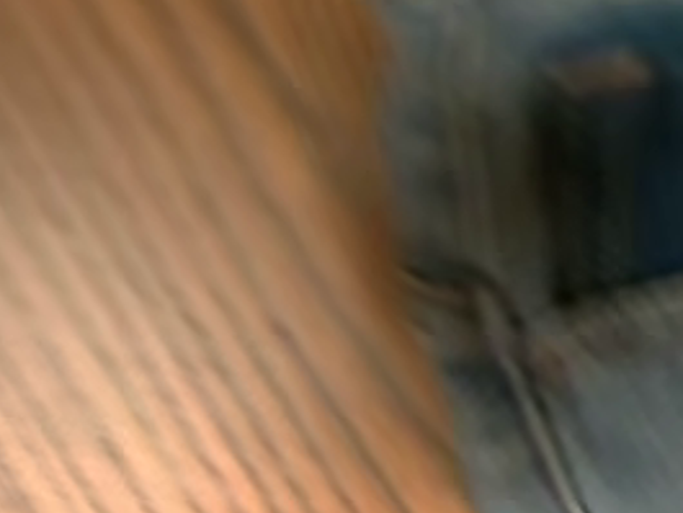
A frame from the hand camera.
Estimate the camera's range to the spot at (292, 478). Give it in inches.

I'd estimate 6in.

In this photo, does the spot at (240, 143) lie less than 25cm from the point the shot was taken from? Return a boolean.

true

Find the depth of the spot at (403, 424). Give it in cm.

Maybe 15cm.

